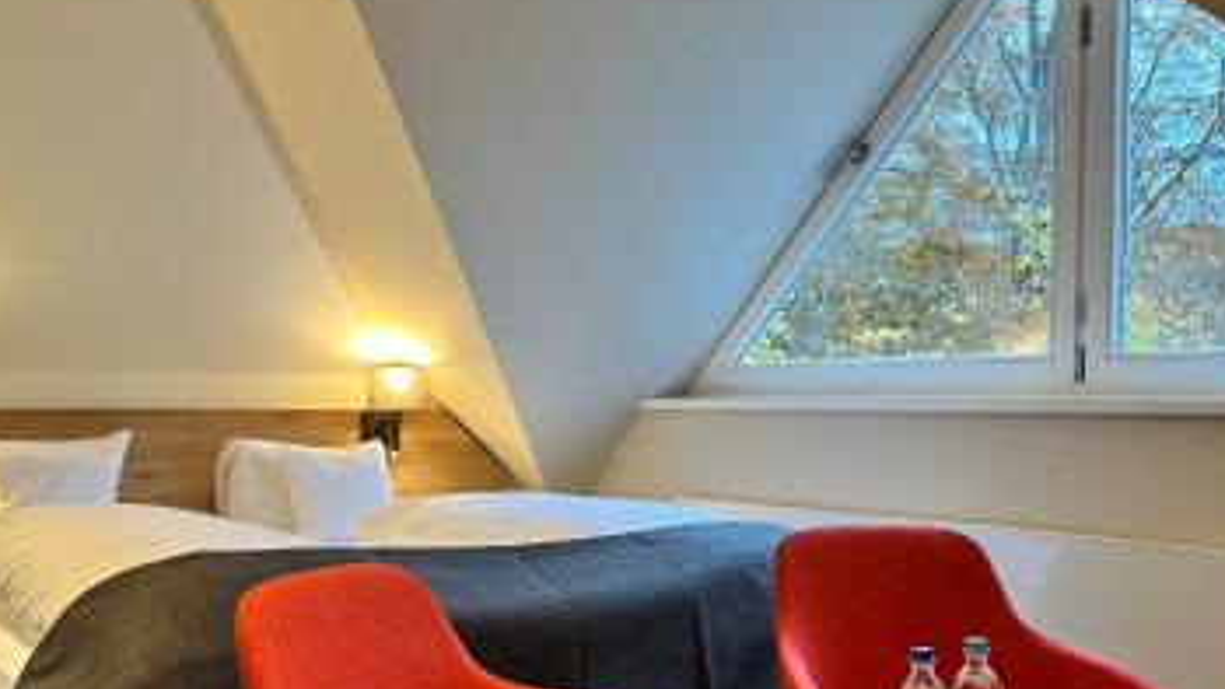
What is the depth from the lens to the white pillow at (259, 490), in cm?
387.5
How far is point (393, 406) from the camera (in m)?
4.25
